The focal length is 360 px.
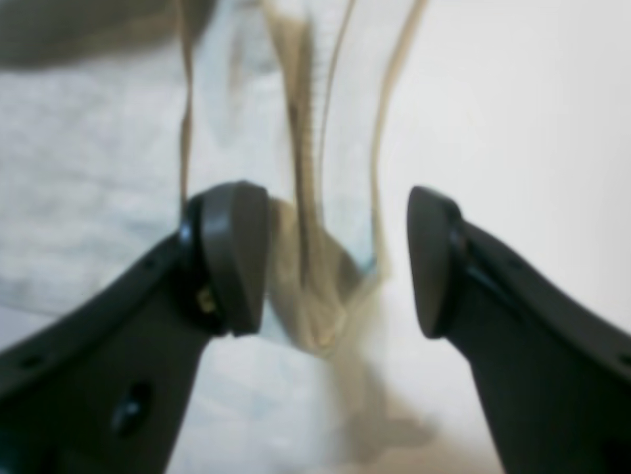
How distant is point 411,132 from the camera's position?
0.442 feet

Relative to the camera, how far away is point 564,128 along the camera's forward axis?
12.9cm

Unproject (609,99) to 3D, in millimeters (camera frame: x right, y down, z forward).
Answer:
(109, -51, 126)

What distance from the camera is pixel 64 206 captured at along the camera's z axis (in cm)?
14.9

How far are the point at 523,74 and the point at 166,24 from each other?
0.129m

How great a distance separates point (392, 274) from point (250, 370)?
0.251ft

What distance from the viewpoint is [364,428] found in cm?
16.1

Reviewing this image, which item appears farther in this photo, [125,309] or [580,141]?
[580,141]

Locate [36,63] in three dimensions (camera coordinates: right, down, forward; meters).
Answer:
(-0.098, -0.061, 0.131)

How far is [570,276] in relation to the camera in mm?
138

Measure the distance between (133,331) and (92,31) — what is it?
4.51 inches

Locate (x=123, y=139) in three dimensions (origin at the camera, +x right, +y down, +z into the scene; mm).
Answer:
(-73, -37, 142)

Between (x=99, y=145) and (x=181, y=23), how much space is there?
0.182 feet

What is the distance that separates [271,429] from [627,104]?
197mm

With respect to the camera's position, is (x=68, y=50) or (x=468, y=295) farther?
(x=68, y=50)

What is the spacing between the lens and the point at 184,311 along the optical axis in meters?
0.084

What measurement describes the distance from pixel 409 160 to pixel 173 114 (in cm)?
9.0

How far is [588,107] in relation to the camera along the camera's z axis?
0.127m

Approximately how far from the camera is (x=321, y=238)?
5.52 inches

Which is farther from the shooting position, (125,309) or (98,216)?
(98,216)

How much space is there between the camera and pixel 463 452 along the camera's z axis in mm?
156
